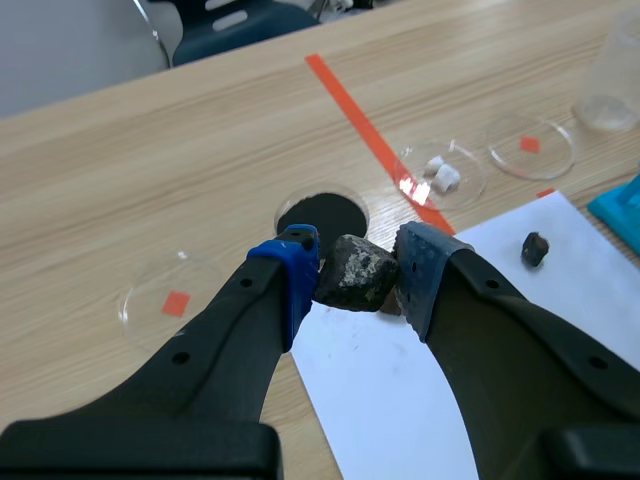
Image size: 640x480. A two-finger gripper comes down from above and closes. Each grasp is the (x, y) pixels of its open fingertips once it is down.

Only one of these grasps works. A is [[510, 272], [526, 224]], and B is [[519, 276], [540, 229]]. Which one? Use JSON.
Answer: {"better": "B", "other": "slips"}

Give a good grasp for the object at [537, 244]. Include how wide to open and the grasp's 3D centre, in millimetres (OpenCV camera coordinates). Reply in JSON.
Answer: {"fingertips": [[509, 252], [554, 254]], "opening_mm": 38, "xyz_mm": [183, 5, 343]}

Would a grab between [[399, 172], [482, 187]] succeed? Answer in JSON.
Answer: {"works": true}

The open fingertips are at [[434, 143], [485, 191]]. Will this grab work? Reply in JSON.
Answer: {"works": false, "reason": "misses"}

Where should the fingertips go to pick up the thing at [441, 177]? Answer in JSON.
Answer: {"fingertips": [[419, 191], [460, 165]]}

